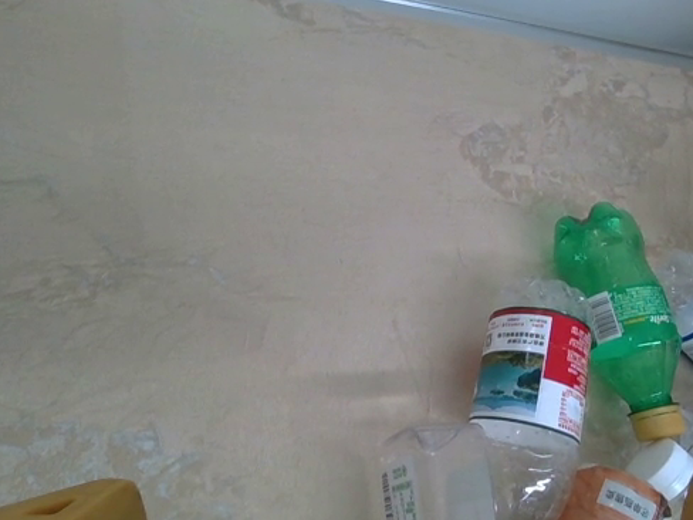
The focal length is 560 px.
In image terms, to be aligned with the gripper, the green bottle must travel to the left.
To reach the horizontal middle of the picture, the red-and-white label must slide left.
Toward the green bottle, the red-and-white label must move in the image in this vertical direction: up.
